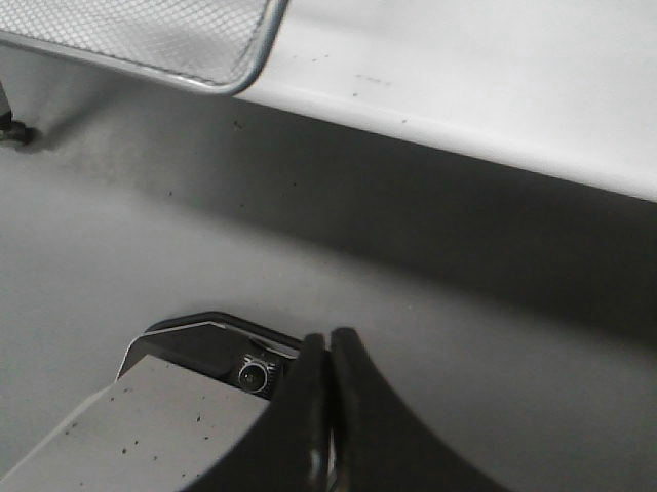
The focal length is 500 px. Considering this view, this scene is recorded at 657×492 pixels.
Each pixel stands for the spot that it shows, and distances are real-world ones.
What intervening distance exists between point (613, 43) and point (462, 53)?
0.079 meters

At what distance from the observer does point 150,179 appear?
112.2 cm

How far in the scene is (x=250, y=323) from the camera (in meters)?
1.026

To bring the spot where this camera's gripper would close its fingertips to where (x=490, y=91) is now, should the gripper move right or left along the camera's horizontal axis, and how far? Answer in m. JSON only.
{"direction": "right", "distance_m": 0.089}

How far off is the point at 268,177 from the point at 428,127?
0.808 metres

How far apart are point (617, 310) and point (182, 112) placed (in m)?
0.964

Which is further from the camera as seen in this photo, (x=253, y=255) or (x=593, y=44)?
(x=253, y=255)

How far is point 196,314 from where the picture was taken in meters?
1.046

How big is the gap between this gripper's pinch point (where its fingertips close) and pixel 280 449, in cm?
4.8

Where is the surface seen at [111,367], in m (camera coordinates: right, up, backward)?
(-0.457, -0.285, -1.088)

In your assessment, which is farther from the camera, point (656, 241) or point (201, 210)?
point (201, 210)

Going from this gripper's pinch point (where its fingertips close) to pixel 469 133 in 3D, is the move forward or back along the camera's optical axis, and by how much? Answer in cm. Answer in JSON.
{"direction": "forward", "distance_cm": 16.5}

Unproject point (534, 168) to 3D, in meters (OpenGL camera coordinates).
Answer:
(0.115, 0.036, -0.279)

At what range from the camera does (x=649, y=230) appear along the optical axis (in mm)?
931

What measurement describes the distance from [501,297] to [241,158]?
60.2cm

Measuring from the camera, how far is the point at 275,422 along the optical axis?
0.252ft

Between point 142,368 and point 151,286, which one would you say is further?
point 151,286

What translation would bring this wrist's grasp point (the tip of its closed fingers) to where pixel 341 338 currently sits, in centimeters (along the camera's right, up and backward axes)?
(0.0, 1.0, 1.0)

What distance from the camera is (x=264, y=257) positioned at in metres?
1.056

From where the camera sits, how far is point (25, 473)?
0.551 metres

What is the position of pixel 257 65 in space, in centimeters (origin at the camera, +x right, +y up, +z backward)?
(-2.7, 6.7, -20.0)

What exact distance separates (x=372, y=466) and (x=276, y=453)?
0.043ft

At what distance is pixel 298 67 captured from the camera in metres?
0.302

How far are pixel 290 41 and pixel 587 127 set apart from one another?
17.5 centimetres

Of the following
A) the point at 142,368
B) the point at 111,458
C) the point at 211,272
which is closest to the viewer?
the point at 111,458

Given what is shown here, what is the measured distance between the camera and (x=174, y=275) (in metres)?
1.087

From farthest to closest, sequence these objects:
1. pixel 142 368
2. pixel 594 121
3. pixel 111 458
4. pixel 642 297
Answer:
pixel 642 297 > pixel 142 368 > pixel 111 458 > pixel 594 121
